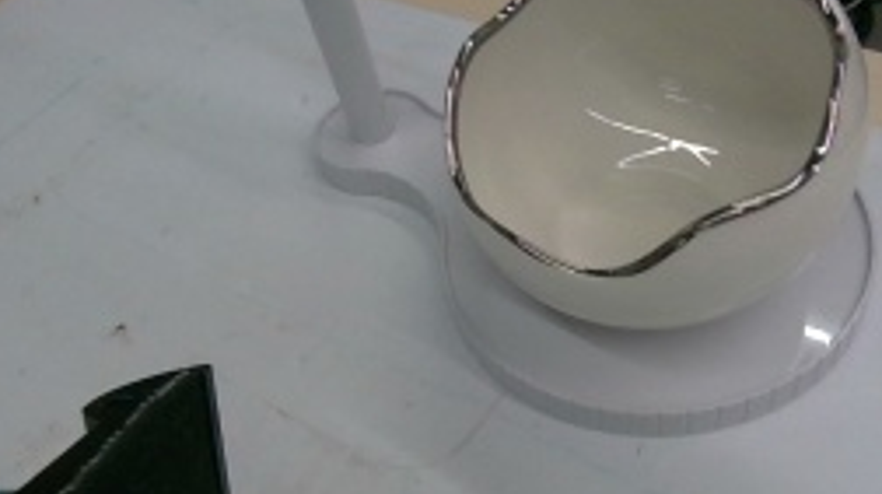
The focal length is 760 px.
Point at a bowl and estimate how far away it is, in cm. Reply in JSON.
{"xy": [656, 131], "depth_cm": 30.0}
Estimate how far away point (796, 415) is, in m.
0.267
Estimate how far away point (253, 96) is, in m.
0.409
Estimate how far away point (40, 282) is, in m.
0.353
